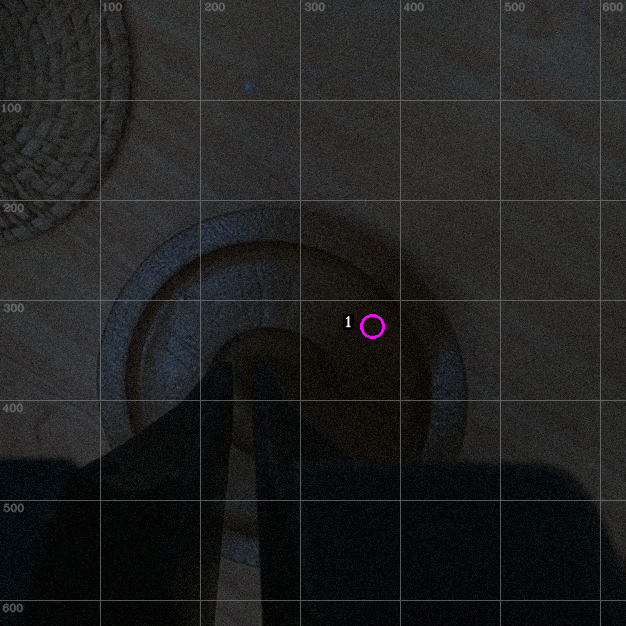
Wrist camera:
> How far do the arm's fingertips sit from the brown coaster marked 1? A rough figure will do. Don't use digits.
Four centimetres.
